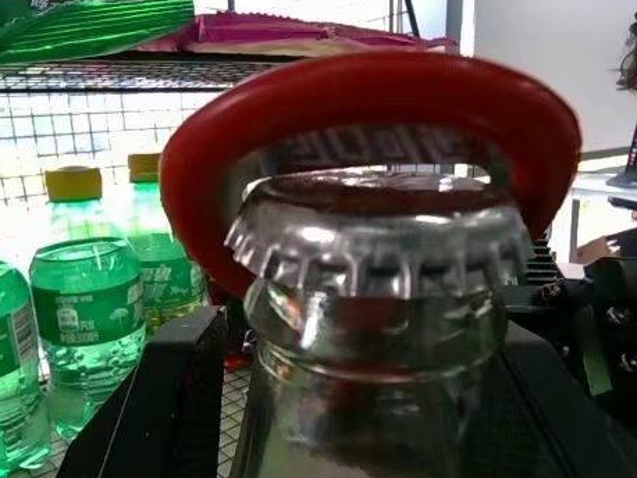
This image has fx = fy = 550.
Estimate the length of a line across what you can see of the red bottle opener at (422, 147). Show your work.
Actual span: about 5.0 cm
Endpoints: (163, 200), (575, 117)
Span in pixels = sqrt((575 - 163)^2 + (200 - 117)^2) = 420 px
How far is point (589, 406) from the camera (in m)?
0.068
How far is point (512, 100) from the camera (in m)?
0.061
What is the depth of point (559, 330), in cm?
14.4
